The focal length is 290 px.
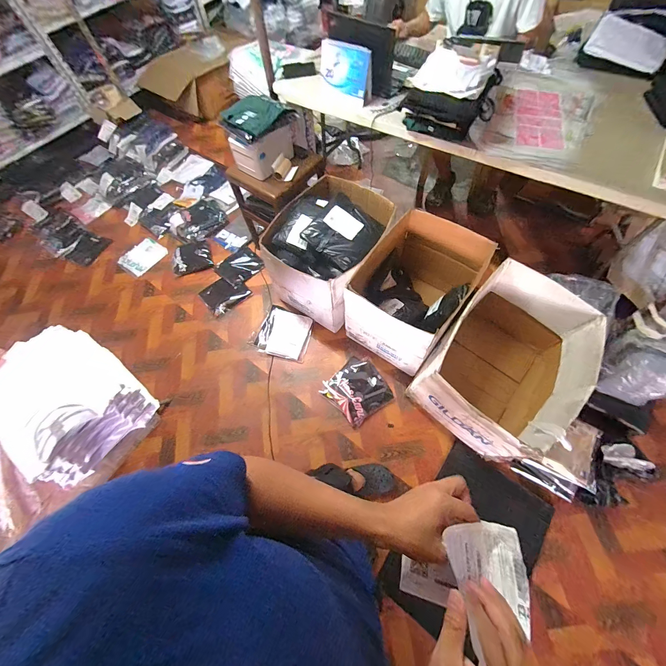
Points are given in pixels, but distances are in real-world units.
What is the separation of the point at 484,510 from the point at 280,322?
1342 millimetres

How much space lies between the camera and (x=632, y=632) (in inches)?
39.05

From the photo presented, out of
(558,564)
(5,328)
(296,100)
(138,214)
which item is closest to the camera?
(558,564)

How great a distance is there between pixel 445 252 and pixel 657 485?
50.07 inches

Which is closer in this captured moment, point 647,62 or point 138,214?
point 647,62

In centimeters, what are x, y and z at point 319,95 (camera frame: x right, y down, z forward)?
(-6.2, -106.6, 128.5)

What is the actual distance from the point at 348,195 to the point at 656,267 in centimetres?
153.1

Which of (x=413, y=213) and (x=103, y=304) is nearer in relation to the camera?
(x=413, y=213)

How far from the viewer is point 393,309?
1.438 m

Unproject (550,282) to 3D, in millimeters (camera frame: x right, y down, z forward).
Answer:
(872, -201, 1151)

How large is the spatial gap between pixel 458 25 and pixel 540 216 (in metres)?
1.055

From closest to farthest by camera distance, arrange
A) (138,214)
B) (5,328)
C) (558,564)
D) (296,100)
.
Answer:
(558,564) → (296,100) → (5,328) → (138,214)

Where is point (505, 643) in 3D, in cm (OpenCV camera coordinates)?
(16.9, 30.4, 28.0)

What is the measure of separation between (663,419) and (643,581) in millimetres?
659

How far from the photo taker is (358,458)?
4.154 ft

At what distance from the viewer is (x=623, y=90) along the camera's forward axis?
1.120m

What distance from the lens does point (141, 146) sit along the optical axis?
2.175m

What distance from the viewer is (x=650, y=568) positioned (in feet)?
3.500

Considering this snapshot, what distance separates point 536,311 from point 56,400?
5.604ft

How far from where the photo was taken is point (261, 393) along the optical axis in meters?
1.448

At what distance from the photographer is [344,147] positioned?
203.5 cm

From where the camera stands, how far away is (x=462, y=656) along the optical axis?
0.282m

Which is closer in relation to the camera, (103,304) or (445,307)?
(445,307)
